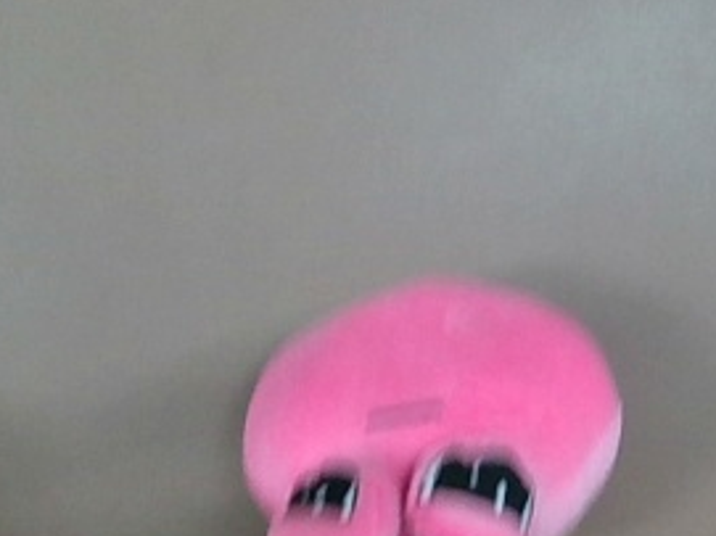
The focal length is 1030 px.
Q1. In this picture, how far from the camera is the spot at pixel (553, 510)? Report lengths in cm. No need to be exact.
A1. 45cm

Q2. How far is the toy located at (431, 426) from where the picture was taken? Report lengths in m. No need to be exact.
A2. 0.45m

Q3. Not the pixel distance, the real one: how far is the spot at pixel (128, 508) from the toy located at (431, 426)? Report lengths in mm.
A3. 253mm

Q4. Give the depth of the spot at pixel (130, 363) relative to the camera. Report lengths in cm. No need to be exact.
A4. 62cm

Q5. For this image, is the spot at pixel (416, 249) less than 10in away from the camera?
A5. No

